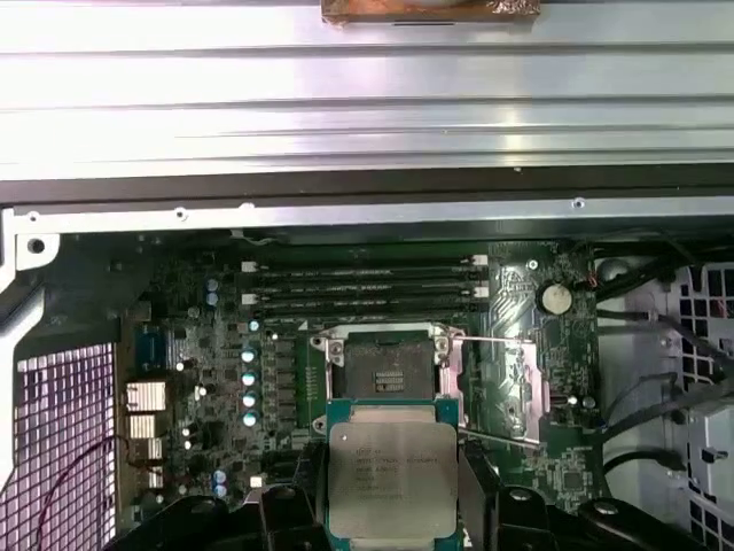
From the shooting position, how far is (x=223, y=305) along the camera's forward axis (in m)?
0.302

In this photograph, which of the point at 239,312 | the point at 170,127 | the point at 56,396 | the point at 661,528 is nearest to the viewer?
the point at 661,528

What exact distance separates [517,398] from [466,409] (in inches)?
1.43

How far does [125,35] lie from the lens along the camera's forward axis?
32.4 cm

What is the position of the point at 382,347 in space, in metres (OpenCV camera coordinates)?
(0.011, 0.043, 0.302)

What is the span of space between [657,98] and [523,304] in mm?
189

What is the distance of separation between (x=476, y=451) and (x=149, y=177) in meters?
0.142

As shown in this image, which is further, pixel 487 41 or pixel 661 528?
pixel 487 41

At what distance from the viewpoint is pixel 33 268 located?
0.510 feet

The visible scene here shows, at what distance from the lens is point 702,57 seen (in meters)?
0.333

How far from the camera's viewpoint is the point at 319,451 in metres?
0.147

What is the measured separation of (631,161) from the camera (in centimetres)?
33.2

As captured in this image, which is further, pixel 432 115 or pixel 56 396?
pixel 432 115

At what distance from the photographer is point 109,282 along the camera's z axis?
8.42 inches

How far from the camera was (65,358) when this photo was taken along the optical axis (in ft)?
0.721

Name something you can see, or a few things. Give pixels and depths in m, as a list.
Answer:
- open socket (389, 365): 0.301 m
- cpu (389, 468): 0.151 m

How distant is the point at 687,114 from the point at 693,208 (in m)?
0.236

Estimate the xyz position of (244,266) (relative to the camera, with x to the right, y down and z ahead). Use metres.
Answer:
(-0.076, -0.009, 0.286)
